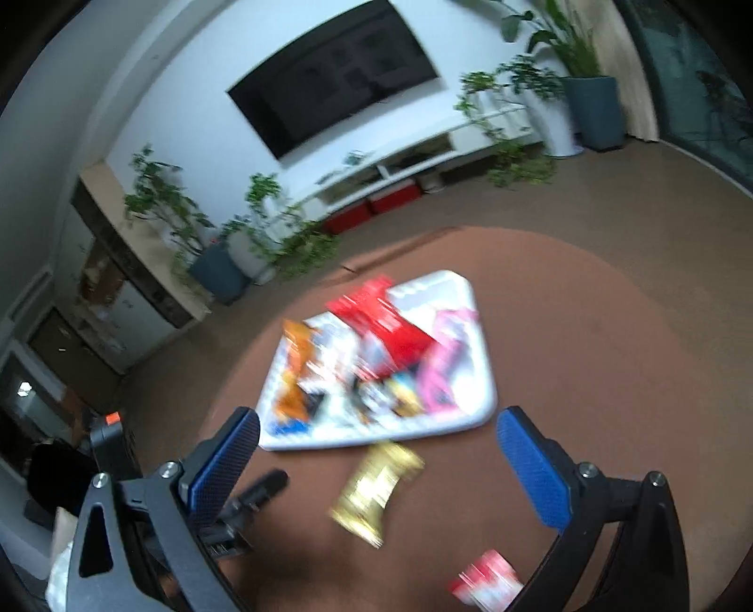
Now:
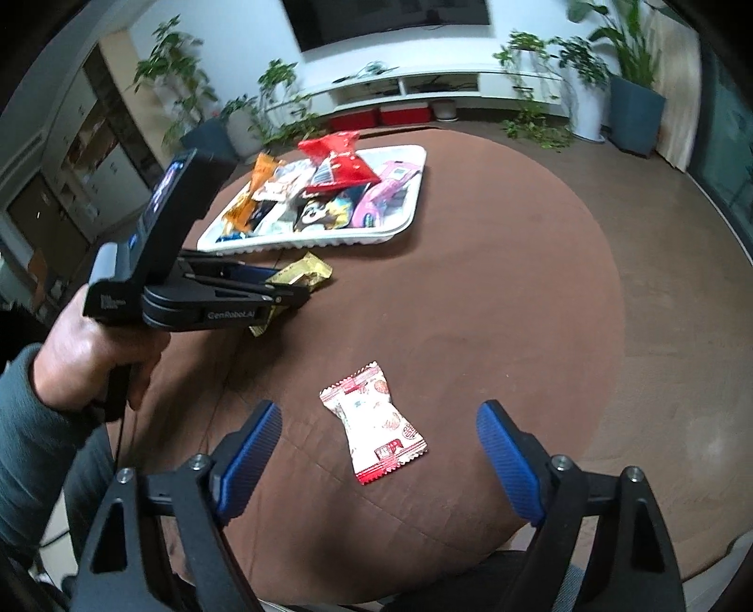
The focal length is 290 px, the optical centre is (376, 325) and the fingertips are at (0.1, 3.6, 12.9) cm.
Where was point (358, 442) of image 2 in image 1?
out of view
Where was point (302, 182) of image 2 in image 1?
[351, 361]
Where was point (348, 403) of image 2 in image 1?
[482, 597]
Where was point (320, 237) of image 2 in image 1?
[398, 432]
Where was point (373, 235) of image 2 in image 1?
[461, 422]
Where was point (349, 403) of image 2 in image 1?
[484, 596]
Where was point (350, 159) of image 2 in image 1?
[396, 325]
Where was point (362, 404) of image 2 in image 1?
[497, 594]
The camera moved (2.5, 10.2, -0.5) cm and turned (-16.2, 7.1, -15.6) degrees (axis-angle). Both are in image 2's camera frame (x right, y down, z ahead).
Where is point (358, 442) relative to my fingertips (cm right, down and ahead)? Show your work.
In image 1: out of view, so can't triangulate
Estimated depth ≈ 16.1 cm
Right of the camera ≈ -1.0 cm
Down from the camera ≈ 6.8 cm
From the fingertips = (right, down, depth) - fingertips = (-1.0, 6.8, 16.1) - (0.1, 3.6, 12.9) = (-1.1, 3.2, 3.2) cm
If I closed now, would that point be between the fingertips? no
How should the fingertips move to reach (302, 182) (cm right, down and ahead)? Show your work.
In image 1: (351, 361)
Lens distortion: too large to triangulate
Estimated depth ≈ 28.7 cm
Right of the camera ≈ -8.2 cm
Down from the camera ≈ -16.0 cm
From the fingertips = (right, down, depth) - fingertips = (-8.2, -16.0, 28.7) - (0.1, 3.6, 12.9) = (-8.3, -19.6, 15.8) cm
If I closed now, would that point be between the fingertips? no
